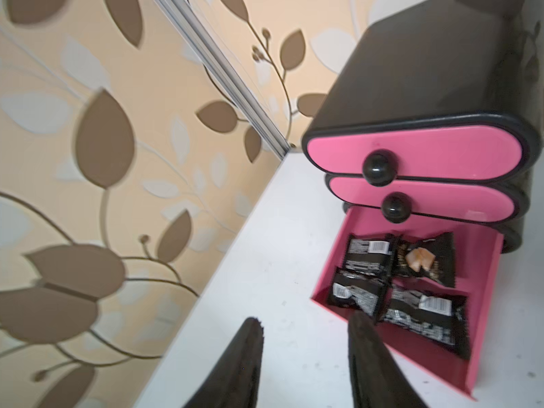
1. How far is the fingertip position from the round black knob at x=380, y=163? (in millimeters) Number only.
142
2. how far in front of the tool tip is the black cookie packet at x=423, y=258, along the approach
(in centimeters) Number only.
13.3
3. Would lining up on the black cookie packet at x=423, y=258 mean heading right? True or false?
True.
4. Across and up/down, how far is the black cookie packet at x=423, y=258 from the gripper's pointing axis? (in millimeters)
131 to the right / 75 down
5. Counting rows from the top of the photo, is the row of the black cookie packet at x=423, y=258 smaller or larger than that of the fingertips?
Smaller.
